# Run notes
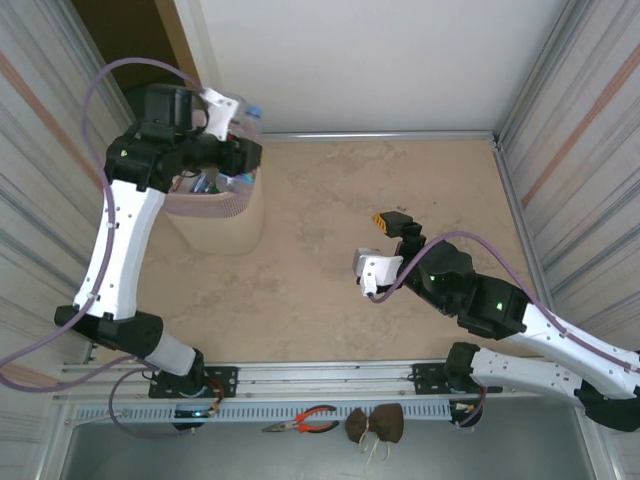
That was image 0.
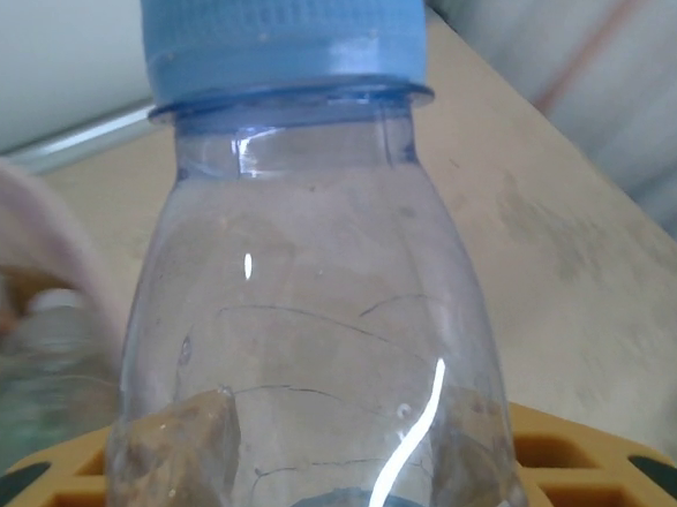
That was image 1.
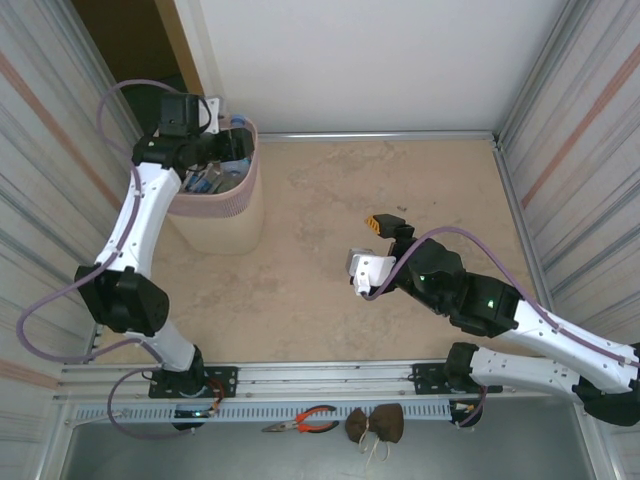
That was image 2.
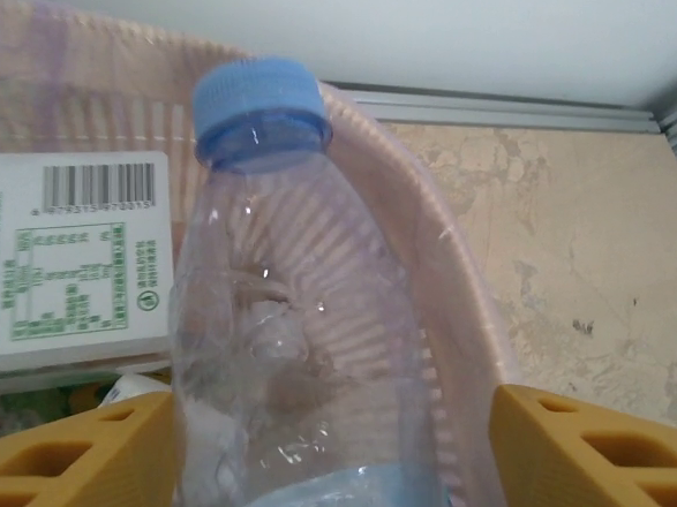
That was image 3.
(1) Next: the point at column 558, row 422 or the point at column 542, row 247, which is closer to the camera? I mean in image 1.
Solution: The point at column 558, row 422
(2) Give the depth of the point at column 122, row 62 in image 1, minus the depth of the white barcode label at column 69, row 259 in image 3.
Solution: 46.3 centimetres
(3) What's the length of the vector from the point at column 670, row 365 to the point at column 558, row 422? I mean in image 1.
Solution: 65.4 centimetres
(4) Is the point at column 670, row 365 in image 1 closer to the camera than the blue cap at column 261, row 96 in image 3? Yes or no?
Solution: No
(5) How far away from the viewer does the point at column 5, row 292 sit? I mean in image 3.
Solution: 10.2 centimetres
